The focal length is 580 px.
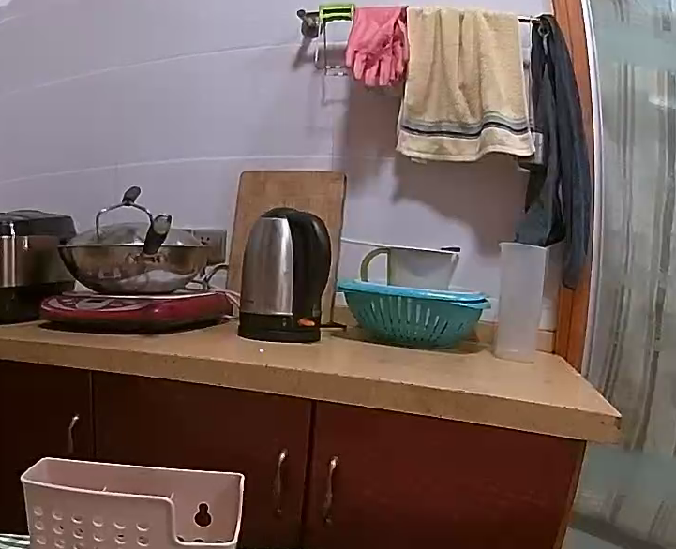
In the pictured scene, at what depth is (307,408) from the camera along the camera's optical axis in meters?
0.762

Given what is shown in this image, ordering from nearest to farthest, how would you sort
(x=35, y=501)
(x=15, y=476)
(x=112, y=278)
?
(x=35, y=501) → (x=15, y=476) → (x=112, y=278)

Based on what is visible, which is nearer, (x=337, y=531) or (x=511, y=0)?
(x=337, y=531)

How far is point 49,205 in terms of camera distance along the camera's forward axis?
4.989 feet

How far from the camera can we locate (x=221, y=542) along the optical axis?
45.3cm

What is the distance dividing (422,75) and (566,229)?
0.435 meters

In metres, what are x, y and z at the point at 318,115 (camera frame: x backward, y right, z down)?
(-1.349, -0.034, -0.383)

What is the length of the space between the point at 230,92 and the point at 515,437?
1.080 metres

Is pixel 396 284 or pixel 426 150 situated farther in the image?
pixel 426 150

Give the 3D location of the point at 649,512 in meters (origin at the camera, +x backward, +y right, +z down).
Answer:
(-1.384, 0.932, 0.600)

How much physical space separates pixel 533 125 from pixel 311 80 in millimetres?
525

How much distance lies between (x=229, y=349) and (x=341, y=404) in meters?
0.208

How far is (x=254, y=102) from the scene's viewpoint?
4.539 ft

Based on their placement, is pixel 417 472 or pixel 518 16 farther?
pixel 518 16

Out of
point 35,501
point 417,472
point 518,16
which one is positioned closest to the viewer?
point 35,501

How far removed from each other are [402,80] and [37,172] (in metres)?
1.061

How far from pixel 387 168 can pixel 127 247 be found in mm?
614

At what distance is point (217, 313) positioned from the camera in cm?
115.8

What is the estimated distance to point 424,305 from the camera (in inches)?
39.44

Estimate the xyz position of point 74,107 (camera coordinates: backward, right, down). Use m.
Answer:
(-1.503, -0.721, -0.522)

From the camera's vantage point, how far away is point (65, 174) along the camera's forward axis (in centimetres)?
150.8

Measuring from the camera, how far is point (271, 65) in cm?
137.4

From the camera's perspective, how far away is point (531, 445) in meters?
0.693
